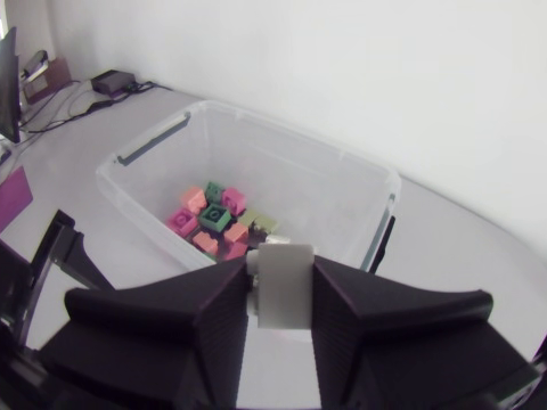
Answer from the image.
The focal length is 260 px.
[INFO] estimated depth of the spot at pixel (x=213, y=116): 32.9 cm
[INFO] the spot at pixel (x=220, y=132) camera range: 34.1 cm
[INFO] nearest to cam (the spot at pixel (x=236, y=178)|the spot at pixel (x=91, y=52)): the spot at pixel (x=236, y=178)
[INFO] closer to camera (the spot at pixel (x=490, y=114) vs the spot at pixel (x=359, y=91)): the spot at pixel (x=490, y=114)
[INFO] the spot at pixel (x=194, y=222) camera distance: 36.3 cm
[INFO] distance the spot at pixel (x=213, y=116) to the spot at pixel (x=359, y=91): 30.4 cm
